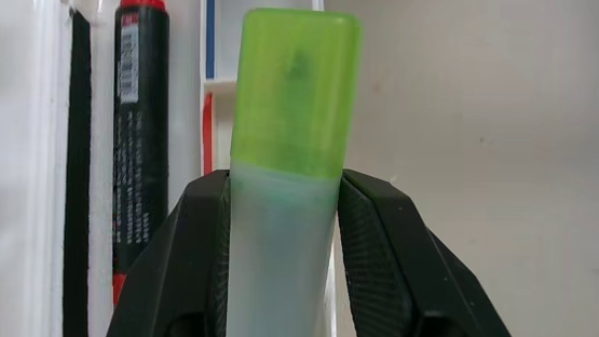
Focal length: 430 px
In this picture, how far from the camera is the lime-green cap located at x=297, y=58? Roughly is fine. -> It's 4 in away.
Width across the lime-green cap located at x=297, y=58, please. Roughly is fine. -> 1 in, roughly.
